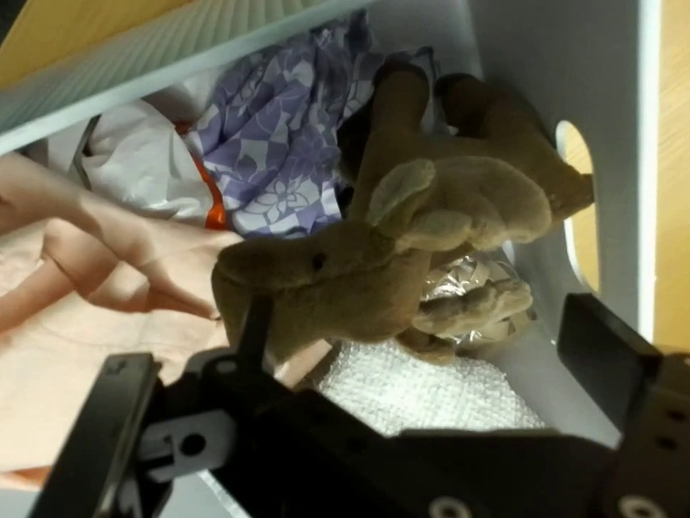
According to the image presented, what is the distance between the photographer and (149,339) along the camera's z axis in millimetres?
214

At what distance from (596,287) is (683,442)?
38.3cm

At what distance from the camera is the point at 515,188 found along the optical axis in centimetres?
18.4

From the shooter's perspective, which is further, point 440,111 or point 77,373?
point 440,111

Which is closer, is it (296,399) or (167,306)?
(296,399)

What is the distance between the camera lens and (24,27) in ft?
0.918

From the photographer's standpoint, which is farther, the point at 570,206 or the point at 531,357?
the point at 531,357

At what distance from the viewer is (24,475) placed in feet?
0.675

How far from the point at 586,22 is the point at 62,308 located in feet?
0.670

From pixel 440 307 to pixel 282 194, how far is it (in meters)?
0.099

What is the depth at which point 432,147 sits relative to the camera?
0.220m

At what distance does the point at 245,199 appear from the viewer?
259mm

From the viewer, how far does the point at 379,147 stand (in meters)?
0.228

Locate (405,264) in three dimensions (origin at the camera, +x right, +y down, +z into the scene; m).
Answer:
(0.019, 0.002, 0.165)

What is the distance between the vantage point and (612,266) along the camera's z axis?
23.6cm

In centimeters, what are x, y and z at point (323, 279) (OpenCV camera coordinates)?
(-0.7, 0.6, 16.6)
